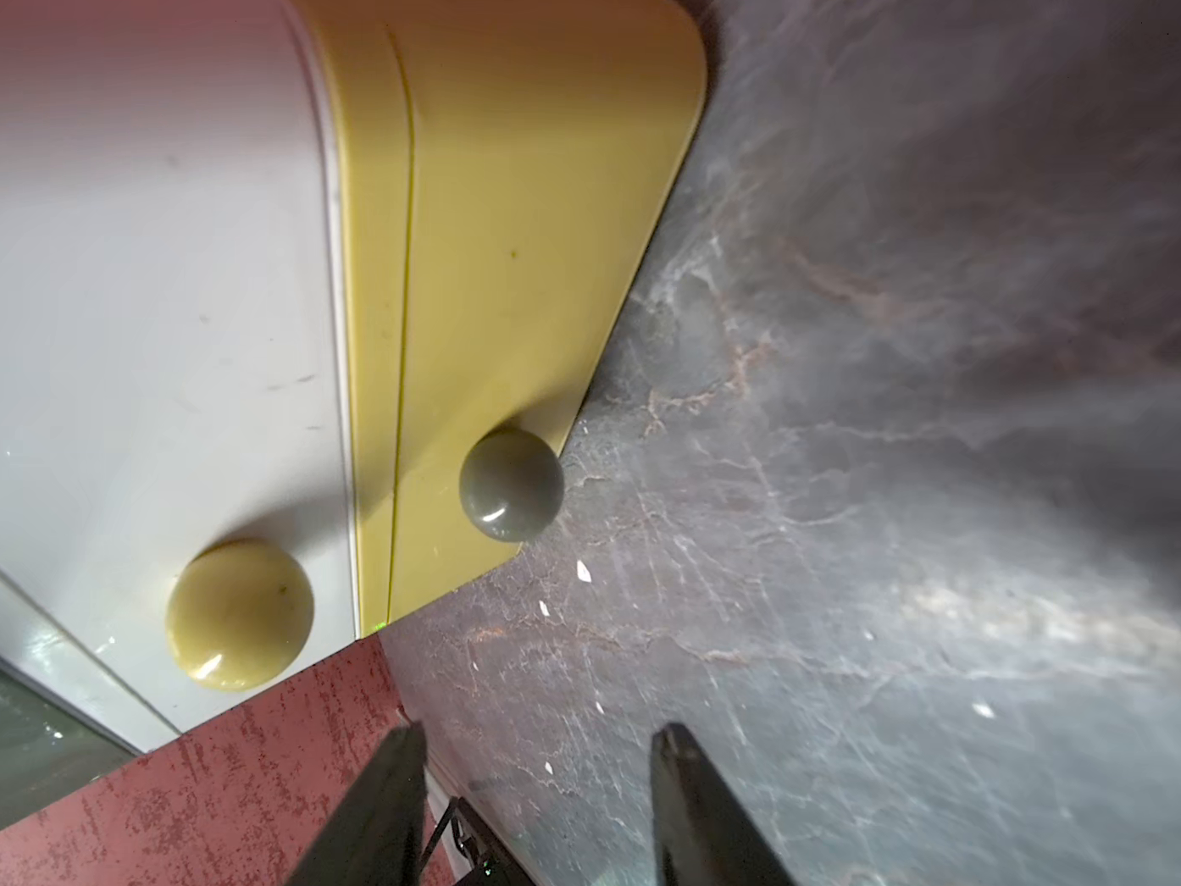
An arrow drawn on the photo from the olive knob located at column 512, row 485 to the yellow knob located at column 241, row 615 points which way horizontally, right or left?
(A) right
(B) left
(B)
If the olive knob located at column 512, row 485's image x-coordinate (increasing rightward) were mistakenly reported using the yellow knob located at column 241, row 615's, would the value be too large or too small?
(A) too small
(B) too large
(A)
